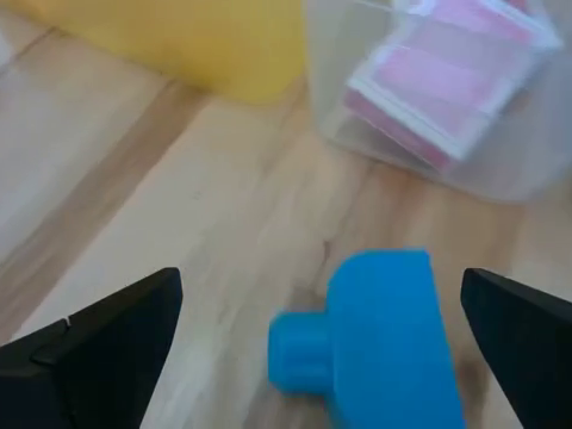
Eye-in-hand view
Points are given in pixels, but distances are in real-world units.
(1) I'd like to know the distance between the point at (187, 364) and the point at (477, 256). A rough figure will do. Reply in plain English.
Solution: Approximately 0.13 metres.
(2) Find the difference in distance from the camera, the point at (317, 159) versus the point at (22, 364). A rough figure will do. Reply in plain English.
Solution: Approximately 0.14 metres.
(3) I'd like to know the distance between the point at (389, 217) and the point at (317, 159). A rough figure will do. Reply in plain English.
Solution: The distance is about 0.05 metres.
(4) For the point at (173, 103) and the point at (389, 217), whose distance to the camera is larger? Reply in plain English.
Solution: The point at (173, 103).
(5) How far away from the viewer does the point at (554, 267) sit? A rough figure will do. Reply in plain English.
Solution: I'd say 0.17 metres.
